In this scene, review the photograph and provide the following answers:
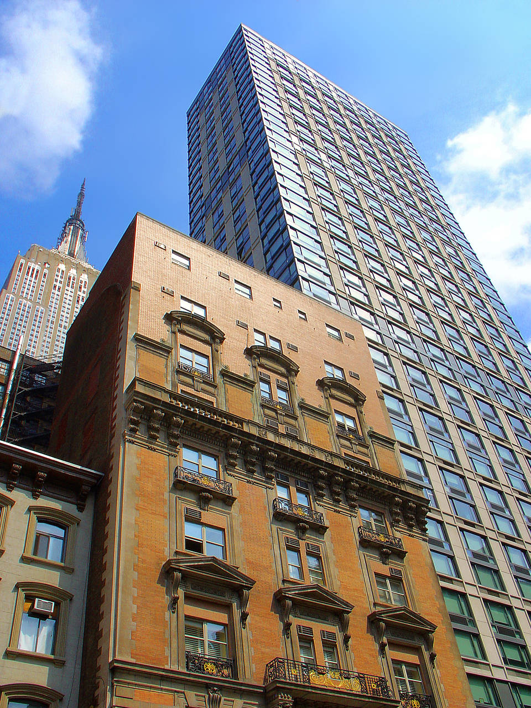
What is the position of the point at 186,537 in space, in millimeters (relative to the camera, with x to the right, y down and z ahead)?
(-3300, 7677, 27531)

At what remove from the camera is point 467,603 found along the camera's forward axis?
39938 millimetres

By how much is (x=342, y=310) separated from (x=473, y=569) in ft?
77.9

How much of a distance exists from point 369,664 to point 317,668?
345 cm

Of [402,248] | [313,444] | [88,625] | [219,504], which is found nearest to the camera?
[88,625]

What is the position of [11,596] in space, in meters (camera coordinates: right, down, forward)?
(-9.11, 8.71, 23.61)

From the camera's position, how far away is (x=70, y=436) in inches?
1453

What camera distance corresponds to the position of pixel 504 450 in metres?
56.8

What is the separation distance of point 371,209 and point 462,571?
46.9 metres

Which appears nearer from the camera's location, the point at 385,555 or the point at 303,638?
the point at 303,638

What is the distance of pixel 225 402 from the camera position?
3488 cm

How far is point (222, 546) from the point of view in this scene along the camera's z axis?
28.3 metres

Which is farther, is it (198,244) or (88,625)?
(198,244)

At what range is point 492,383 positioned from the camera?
64500 millimetres

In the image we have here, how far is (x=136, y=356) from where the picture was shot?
3312 centimetres

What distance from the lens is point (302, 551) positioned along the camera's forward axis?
3075cm

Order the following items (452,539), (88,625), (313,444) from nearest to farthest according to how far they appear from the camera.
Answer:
(88,625)
(313,444)
(452,539)

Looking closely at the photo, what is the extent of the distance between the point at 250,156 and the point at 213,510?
56.0 metres

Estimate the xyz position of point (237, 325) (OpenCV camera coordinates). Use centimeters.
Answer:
(-174, -174, 4009)

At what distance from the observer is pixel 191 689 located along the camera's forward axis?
22.6 m

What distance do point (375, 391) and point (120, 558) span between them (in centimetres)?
2498

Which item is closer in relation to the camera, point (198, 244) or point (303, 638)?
point (303, 638)

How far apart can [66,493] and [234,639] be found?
30.7 ft
